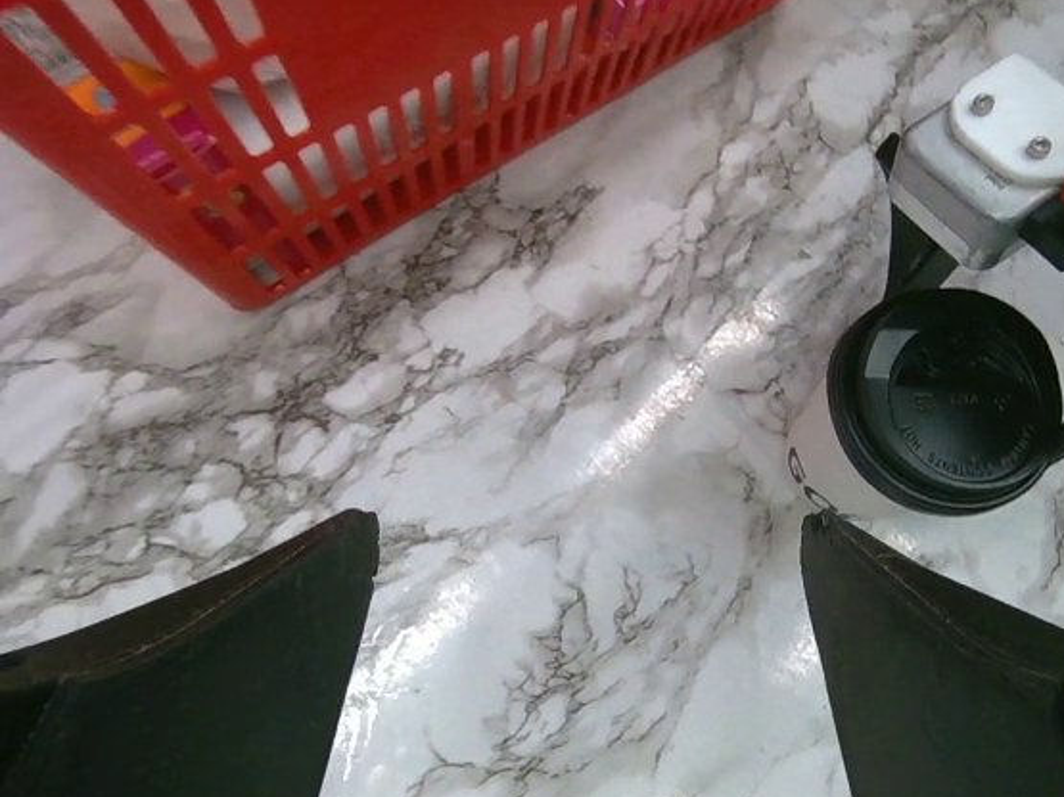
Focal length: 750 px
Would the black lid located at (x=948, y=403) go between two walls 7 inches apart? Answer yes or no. Yes.
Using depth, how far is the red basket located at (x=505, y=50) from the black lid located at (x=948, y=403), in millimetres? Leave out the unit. 225
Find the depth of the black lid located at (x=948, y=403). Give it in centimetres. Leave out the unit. 27.4
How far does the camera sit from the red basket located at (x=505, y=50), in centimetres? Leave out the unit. 30.8
